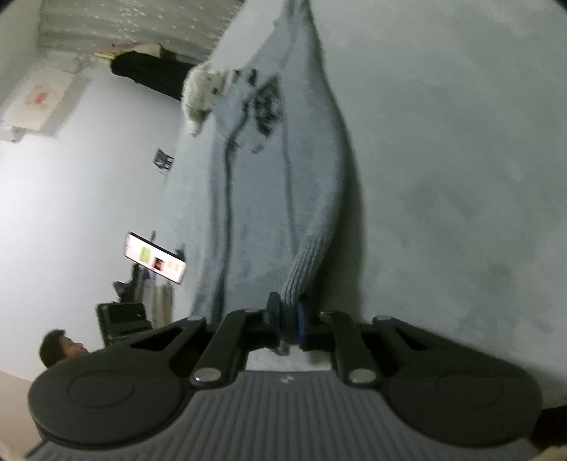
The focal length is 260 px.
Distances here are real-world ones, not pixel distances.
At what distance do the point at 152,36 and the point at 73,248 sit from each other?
206.0 cm

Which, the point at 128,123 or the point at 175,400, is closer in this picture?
the point at 175,400

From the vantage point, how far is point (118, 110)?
1862 mm

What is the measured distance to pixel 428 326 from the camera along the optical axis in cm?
9.2

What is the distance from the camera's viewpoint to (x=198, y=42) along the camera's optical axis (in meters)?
1.911

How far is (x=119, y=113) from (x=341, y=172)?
2569 mm

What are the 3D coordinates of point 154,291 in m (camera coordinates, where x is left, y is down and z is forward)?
(0.341, 0.151, 0.603)

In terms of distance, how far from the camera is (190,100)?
2.185 feet

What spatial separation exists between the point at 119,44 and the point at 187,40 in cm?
78.1

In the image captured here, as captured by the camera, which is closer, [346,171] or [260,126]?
[346,171]

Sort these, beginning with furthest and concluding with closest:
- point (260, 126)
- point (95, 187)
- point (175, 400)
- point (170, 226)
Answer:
point (95, 187) > point (170, 226) > point (260, 126) > point (175, 400)

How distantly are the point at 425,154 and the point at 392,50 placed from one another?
0.082 metres

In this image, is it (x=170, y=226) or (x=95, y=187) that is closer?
(x=170, y=226)

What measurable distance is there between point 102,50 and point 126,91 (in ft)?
2.196

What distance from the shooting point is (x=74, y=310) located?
4.588 feet

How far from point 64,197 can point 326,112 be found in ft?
7.322

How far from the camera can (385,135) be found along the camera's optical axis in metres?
0.123

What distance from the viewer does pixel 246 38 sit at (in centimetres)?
53.5

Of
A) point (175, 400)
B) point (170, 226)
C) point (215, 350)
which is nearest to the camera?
point (175, 400)

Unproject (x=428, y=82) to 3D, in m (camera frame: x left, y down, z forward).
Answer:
(-0.072, -0.076, 0.100)

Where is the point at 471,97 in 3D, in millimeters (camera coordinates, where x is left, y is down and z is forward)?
(-80, -59, 80)

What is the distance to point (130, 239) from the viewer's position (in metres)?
0.534

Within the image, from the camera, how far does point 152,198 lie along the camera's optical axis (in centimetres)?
189.7
